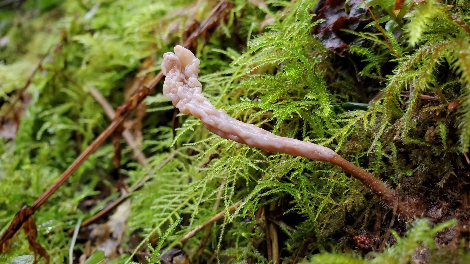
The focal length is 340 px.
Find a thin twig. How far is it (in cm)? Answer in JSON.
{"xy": [122, 196], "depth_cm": 11.5}
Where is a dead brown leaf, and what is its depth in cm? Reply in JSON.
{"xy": [112, 231], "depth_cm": 11.0}
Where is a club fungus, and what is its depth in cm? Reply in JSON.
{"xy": [252, 134], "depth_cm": 6.9}
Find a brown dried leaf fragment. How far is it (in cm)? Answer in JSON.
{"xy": [33, 238], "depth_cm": 10.0}
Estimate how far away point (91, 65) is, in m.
0.143
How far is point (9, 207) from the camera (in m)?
0.114
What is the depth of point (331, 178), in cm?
7.5
